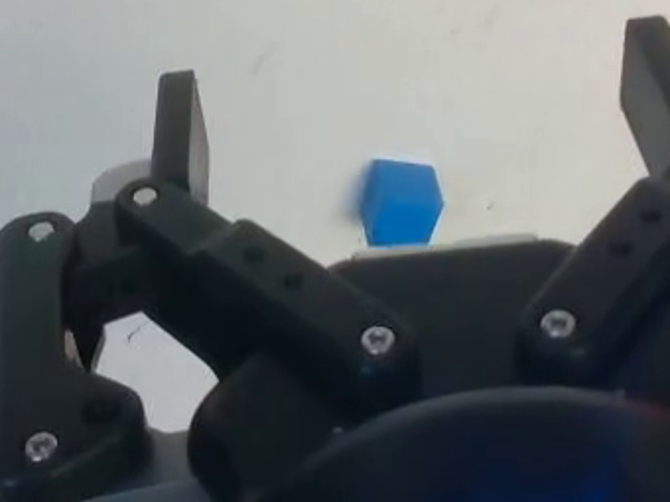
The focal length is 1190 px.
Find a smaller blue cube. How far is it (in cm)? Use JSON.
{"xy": [402, 201], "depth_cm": 53.6}
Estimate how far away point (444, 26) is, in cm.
50.9
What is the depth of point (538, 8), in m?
0.506
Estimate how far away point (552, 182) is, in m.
0.571
